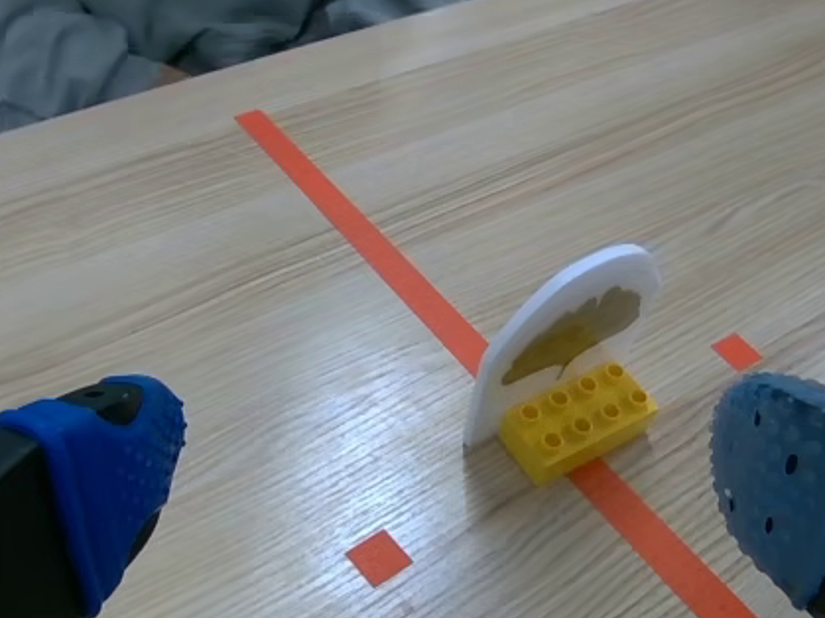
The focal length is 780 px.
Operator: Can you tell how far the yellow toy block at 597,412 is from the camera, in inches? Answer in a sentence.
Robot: From the lens, the yellow toy block at 597,412 is about 13.3 inches away.
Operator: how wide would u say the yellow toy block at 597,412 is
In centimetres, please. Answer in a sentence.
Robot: The breadth of the yellow toy block at 597,412 is about 3.5 centimetres.
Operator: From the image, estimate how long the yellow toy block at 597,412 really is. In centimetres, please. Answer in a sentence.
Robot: Tip to tip, the yellow toy block at 597,412 measures about 6.5 centimetres.
